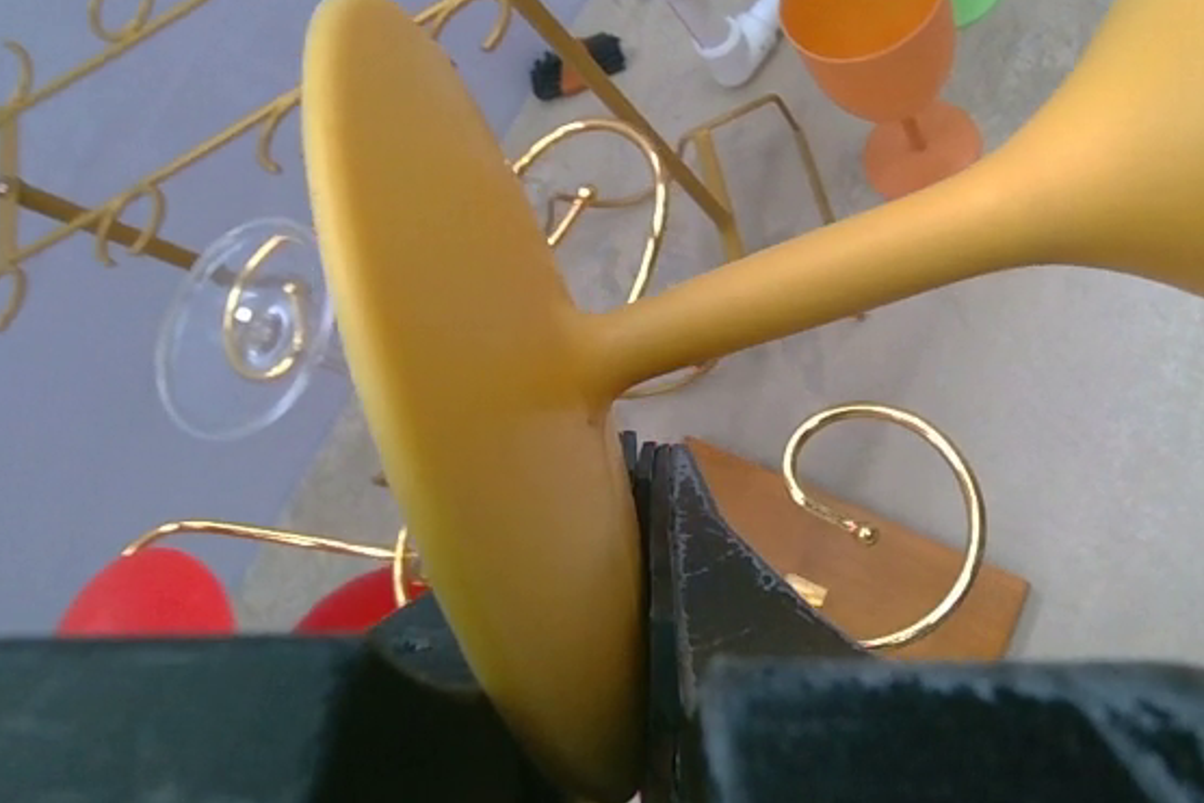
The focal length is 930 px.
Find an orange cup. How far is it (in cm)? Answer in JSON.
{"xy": [862, 5], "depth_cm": 49.8}
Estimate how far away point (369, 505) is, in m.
0.67
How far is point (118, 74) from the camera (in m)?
0.51
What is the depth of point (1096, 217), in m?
0.08
